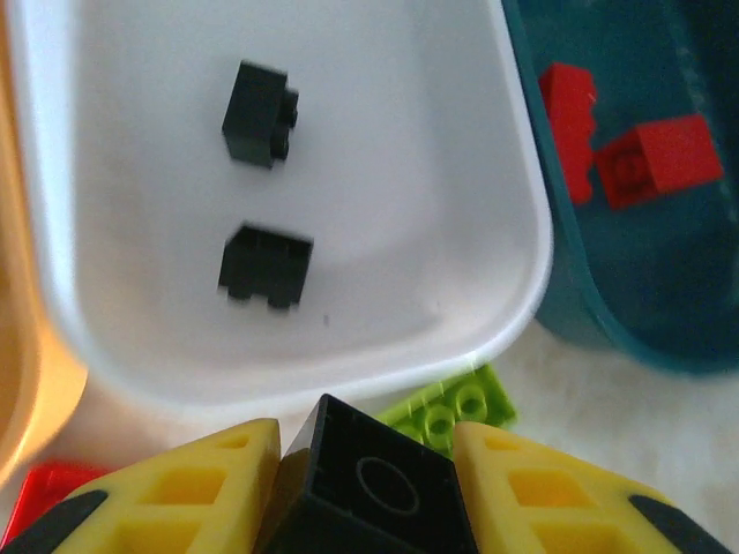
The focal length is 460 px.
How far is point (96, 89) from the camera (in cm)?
18.1
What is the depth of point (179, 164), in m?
0.199
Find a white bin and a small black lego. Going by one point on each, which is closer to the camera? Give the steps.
White bin: pixel (409, 176), depth ~ 21.8 cm
Small black lego: pixel (260, 120), depth ~ 17.7 cm
Compare the depths: 17.7 < 21.8
Closer to the camera: small black lego
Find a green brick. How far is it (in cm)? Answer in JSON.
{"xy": [470, 397], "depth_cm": 19.2}
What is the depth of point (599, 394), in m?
0.224
